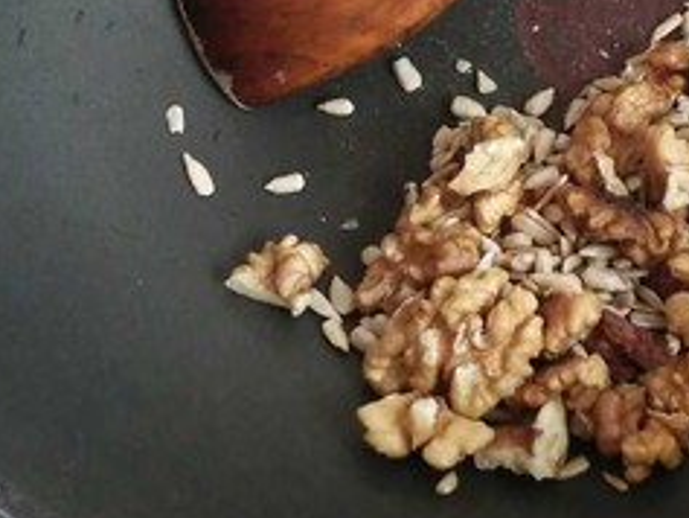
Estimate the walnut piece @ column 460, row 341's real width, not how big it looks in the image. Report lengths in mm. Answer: The walnut piece @ column 460, row 341 measures 25 mm across.
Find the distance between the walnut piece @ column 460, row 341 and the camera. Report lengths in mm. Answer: The estimated depth of the walnut piece @ column 460, row 341 from the camera is 504 mm.
